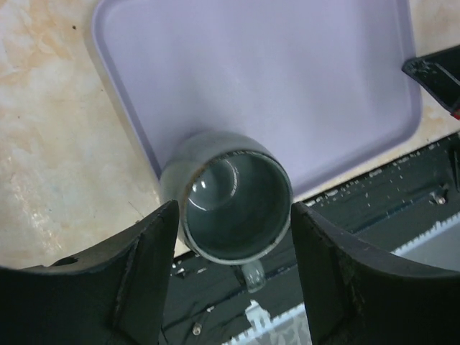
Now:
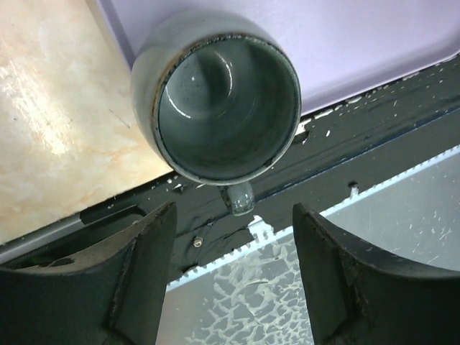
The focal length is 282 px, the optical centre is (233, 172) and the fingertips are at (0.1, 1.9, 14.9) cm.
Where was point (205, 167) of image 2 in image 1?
[221, 249]
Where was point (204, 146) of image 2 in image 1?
[216, 232]
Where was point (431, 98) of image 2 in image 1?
[396, 191]
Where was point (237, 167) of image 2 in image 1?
[247, 247]
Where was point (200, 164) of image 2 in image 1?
[216, 247]
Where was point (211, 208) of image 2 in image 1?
[210, 293]
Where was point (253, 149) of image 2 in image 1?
[258, 231]
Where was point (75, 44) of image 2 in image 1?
[111, 152]
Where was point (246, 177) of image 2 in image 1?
[256, 255]
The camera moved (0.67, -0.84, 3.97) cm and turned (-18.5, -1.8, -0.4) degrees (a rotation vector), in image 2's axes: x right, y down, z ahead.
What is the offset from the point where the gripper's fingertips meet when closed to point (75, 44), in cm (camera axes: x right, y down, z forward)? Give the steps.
Same point in image 1: (111, 152)
Lens distortion: small
With the camera's turn undone = (111, 152) rotated by (18.5, 1.8, 0.4) degrees = (113, 55)
Shift in x = 113 - 75 = 38 px
Pixels from centre = 113 - 233 = -120 px
Depth = (focal length · move right - pixels from centre · move ahead) / shift = (282 · 0.67 - (-120) · 3.97) / 38 = (188.94 - (-476.4)) / 38 = 665.34 / 38 = 17.5 cm
Right of the camera ≈ -9.9 cm
Down from the camera ≈ -8.1 cm
Offset = (right, down, depth) - fingertips = (-9.9, -8.1, 17.5) - (0.1, 1.9, 14.9) = (-10.0, -10.0, 2.6) cm
If I closed now, would that point be between the fingertips? no
